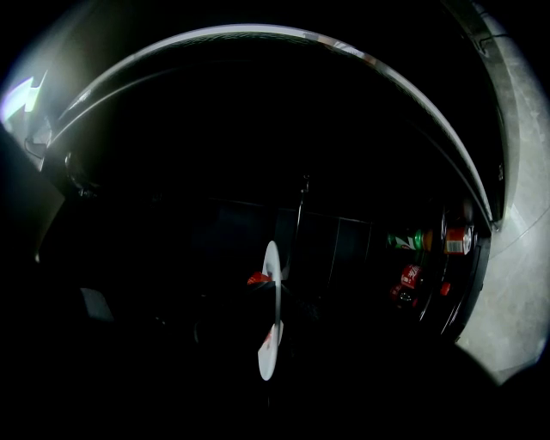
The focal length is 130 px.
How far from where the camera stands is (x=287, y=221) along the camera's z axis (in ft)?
1.082

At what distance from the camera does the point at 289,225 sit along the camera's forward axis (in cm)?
32.8

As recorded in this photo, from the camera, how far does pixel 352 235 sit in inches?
13.65

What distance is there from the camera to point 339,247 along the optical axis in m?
0.342

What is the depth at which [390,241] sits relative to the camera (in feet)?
1.102

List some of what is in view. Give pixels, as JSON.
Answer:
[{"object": "strawberries", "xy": [257, 279]}, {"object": "plate", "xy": [270, 349]}]

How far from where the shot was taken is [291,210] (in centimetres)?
33.1
